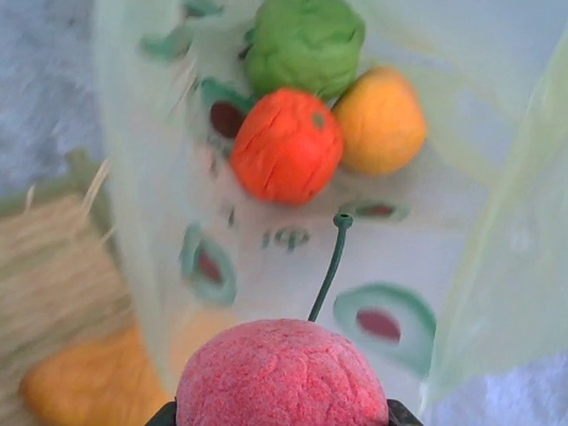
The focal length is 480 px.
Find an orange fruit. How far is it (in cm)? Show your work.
Pixel: (379, 114)
Endpoints: (372, 69), (388, 172)
Size in pixels = √((388 - 372)² + (172 - 69)²) = 104 px
True size ≈ 6.5 cm
Distance from the camera = focal length · true size / size in pixels = 480 · 6.5 / 104 = 30.0 cm
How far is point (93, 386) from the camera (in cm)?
16.6
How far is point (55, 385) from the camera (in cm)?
16.7
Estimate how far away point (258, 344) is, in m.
0.09
